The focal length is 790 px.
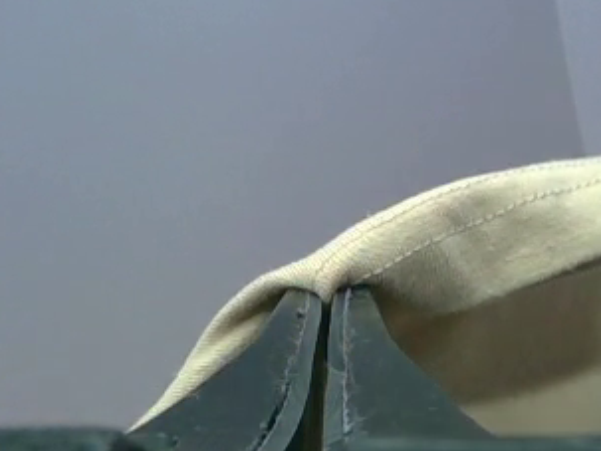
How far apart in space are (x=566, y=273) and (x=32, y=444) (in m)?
0.122

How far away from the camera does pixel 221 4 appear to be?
29.05 inches

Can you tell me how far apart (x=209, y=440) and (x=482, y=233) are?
7.7cm

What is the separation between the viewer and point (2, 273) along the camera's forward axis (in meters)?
0.825

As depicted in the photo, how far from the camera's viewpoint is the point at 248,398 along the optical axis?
0.089 m

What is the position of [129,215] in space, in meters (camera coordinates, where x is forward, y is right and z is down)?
(0.812, -0.171, -0.011)

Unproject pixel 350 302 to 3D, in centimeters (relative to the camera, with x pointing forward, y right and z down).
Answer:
(12.4, 0.8, 1.2)

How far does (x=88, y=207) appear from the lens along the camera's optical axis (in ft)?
2.641

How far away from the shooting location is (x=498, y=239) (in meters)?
0.139

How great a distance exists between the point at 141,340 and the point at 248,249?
158 millimetres

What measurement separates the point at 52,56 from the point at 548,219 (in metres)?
0.681

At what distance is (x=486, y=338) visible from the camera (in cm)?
15.6

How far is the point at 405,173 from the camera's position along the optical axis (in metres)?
0.820

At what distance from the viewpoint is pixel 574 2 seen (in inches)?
30.02

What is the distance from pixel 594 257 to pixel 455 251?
27mm

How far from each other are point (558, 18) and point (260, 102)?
31.4 cm

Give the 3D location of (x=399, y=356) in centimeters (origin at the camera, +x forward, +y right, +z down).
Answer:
(10.1, 1.3, 1.7)

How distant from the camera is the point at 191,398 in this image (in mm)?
90
